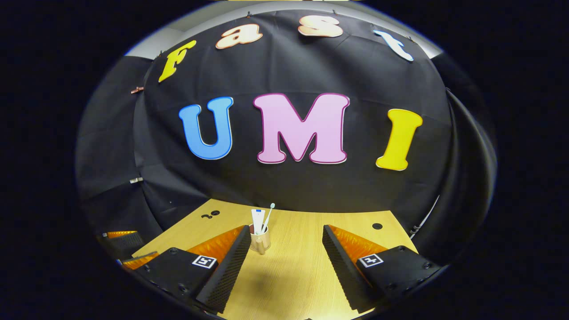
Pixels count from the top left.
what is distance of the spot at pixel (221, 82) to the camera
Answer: 46.2cm
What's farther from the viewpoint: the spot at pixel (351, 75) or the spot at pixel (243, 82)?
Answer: The spot at pixel (243, 82)
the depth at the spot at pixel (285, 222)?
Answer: 69.5cm
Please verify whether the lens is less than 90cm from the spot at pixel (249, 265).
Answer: Yep
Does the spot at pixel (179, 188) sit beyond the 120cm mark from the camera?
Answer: Nope
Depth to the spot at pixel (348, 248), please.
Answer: 8.8cm
